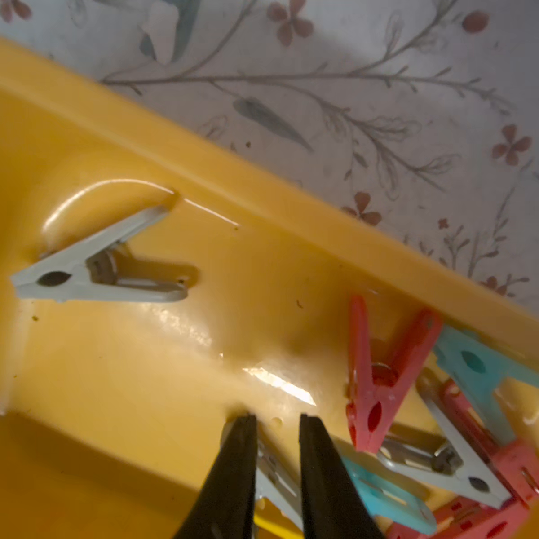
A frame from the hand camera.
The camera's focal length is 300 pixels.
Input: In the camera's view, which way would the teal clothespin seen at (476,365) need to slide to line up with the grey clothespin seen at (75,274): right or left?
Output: Left.
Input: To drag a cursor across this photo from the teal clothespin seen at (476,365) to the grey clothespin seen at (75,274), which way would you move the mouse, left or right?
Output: Left.
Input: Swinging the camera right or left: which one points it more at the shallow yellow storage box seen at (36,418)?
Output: Left.
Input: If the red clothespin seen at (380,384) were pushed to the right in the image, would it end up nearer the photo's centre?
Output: No.
